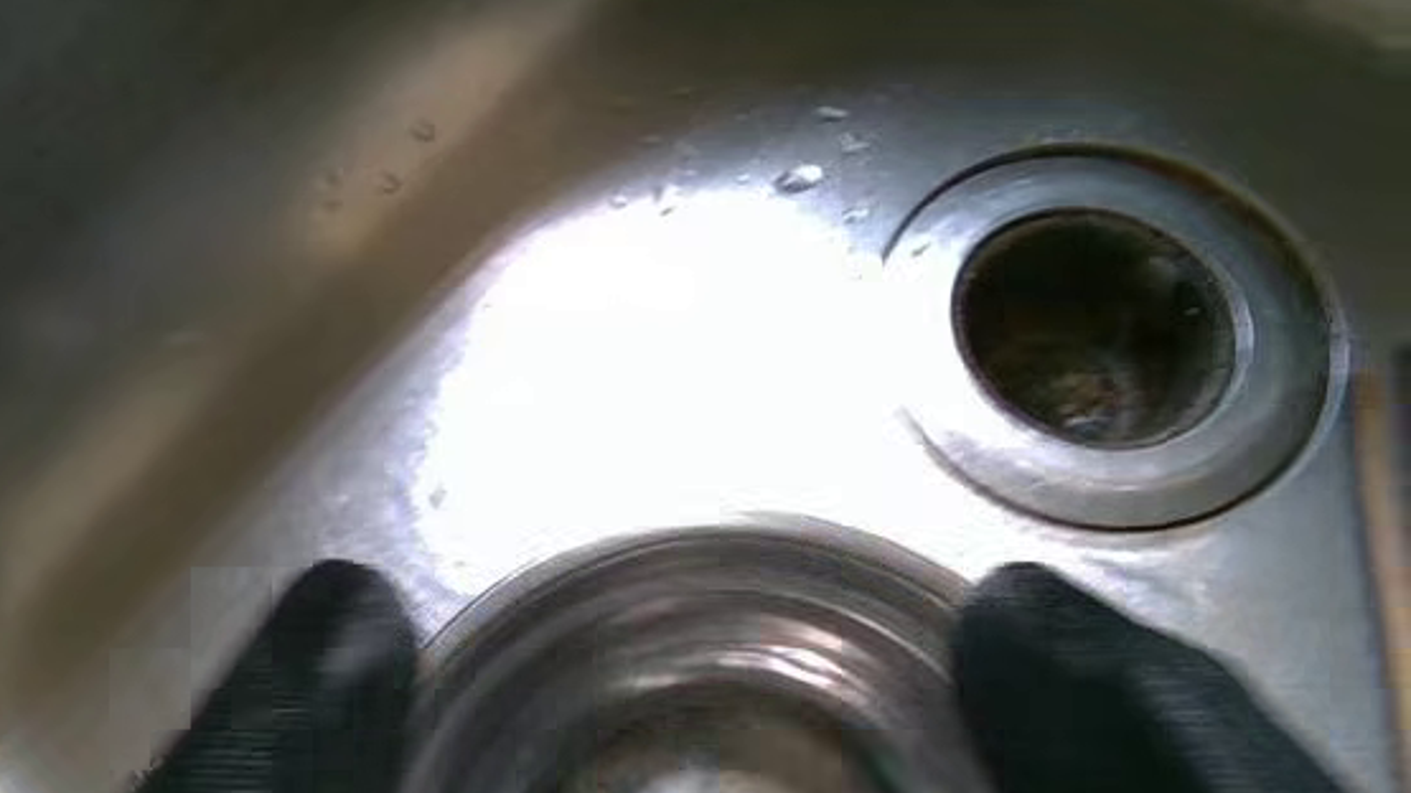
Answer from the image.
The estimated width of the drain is 8.9 cm.
